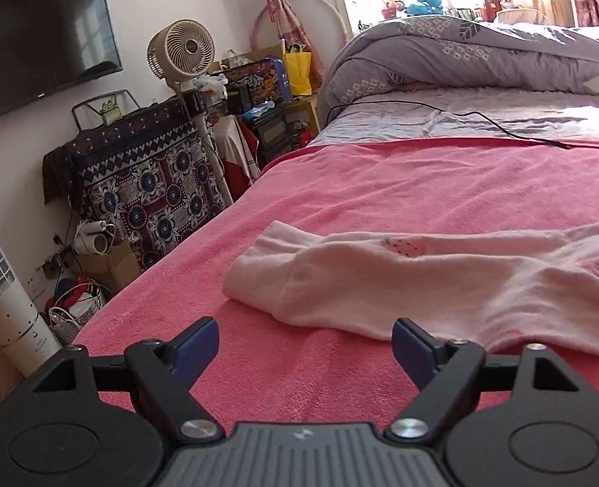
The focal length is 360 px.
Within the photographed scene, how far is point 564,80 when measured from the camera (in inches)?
27.92

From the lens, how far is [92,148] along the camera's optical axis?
102.7cm

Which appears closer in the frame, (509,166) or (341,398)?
(341,398)

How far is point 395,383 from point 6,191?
4.402 ft

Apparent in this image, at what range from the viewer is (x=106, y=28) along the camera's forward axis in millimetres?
1159

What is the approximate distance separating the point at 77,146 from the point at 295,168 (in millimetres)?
894

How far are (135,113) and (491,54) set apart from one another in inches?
48.97

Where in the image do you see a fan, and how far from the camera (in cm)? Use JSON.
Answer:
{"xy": [182, 50], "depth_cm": 119.3}

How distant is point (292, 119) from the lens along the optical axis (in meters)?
2.10

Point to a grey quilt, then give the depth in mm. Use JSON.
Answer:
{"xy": [496, 57], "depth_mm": 794}

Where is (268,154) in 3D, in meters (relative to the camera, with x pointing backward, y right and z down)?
(-1.916, -0.170, -0.485)

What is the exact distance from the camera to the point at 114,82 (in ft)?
4.41

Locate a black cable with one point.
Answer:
[466, 114]

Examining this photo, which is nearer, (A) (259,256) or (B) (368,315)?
(B) (368,315)

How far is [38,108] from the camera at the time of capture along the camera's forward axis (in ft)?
3.31

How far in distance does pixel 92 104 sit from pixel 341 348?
153.3 cm

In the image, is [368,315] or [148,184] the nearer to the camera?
[368,315]

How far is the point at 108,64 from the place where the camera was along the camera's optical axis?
4.014 ft

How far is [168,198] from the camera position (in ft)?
4.45

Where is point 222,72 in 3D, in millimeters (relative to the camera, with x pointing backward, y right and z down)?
(-1815, -438, -958)
